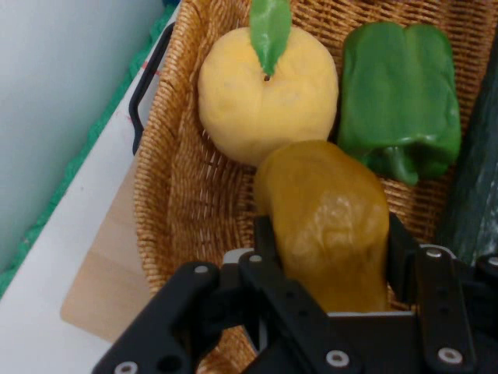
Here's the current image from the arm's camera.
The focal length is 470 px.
### Jaw opening for the green bell pepper? (Unit: centimeters) Tell me briefly.
About 6.0cm, judging by the image.

### how long is the green bell pepper
(Unit: centimeters) Tell me briefly.
Around 8.5cm long.

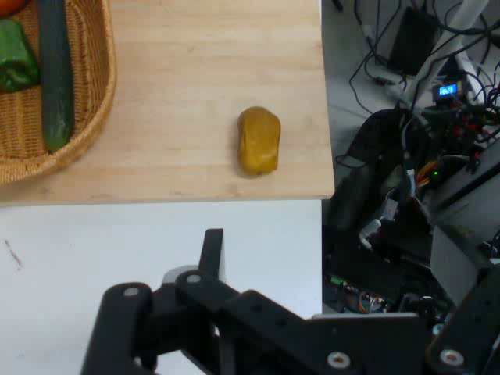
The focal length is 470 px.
### Jaw opening for the brown-yellow potato? (Unit: centimeters) Tell me briefly.
About 5.3cm, judging by the image.

### how long is the brown-yellow potato
(Unit: centimeters) Tell me briefly.
Around 9.1cm long.

